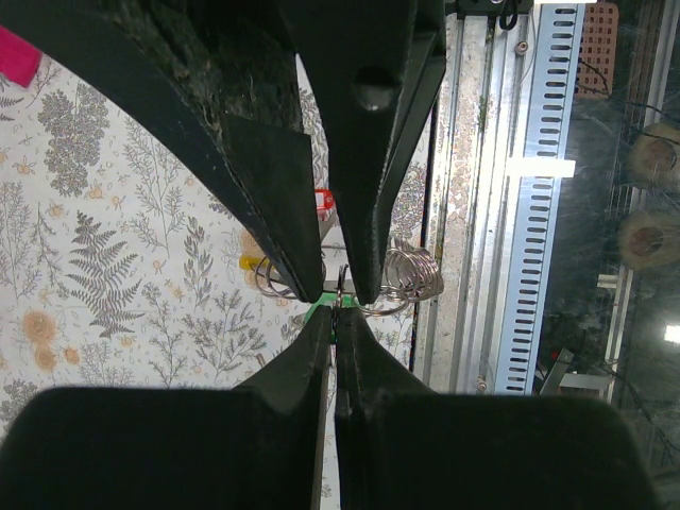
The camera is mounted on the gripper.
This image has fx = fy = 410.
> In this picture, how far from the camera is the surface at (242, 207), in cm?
Roughly 10.1 centimeters.
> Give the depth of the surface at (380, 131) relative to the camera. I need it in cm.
Roughly 7.8 centimeters.
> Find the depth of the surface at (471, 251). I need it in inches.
Roughly 17.2 inches.
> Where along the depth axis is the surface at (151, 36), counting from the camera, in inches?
Roughly 2.5 inches.
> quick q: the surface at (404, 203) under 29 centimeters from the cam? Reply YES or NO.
NO.
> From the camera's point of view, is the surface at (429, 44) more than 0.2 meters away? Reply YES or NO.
NO.
